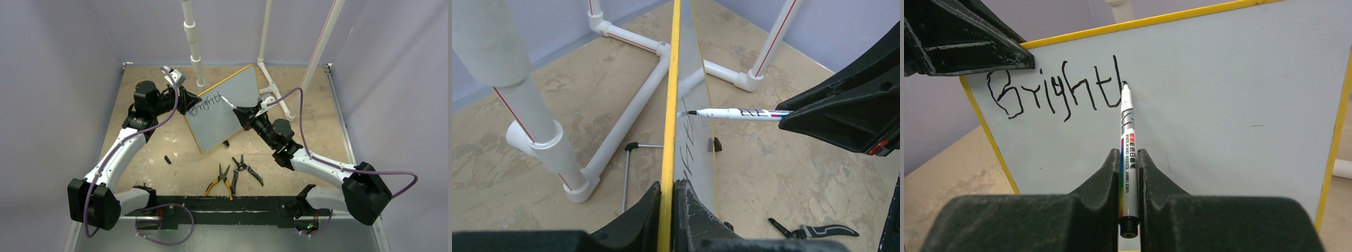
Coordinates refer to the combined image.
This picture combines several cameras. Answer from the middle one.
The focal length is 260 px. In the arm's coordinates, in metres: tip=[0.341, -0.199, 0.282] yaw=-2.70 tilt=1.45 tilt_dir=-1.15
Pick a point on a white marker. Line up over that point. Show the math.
White marker: at (740, 113)
Going straight down, the gripper lands at: (672, 184)
Offset right in the image ≈ 0.057 m
Offset up in the image ≈ 0.081 m
Image right, in the arm's axes = (cos(yaw), sin(yaw)) = (cos(-2.70), sin(-2.70)) = (-0.904, -0.427)
Image up, in the arm's axes = (-sin(yaw), cos(yaw)) = (0.427, -0.904)
Move = offset right × image right + offset up × image up = 0.057 × (-0.904, -0.427) + 0.081 × (0.427, -0.904) = (-0.017, -0.098) m
Target = tip + move = (0.341, -0.199) + (-0.017, -0.098) = (0.324, -0.297) m
Length of the move = √((-0.017)² + (-0.098)²) = 0.099 m
Lined up to begin with (within 0.02 m)? 0.099 ≥ 0.02, so no
